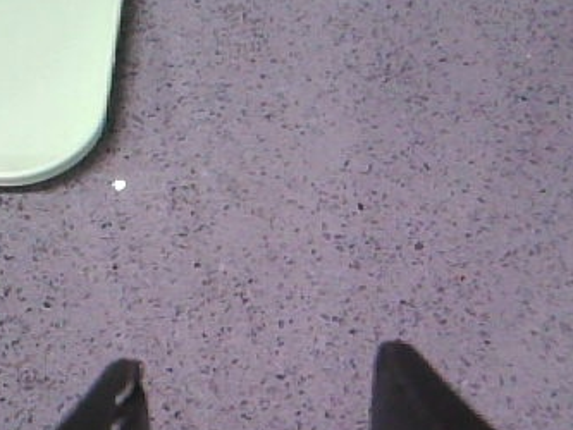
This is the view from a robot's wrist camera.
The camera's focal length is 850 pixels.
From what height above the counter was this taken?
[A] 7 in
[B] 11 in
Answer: [B]
